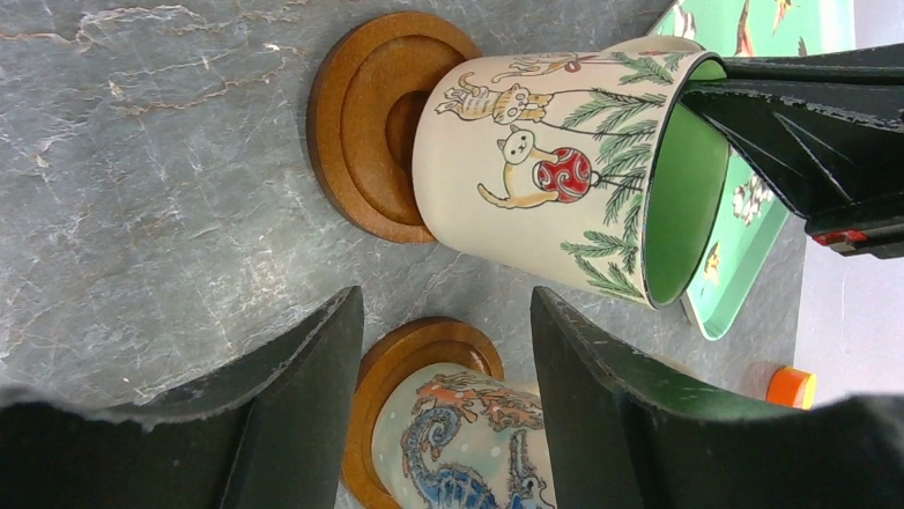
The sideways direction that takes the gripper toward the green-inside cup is right.
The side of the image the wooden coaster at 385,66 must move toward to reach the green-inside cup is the right.
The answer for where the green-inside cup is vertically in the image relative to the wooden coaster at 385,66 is down.
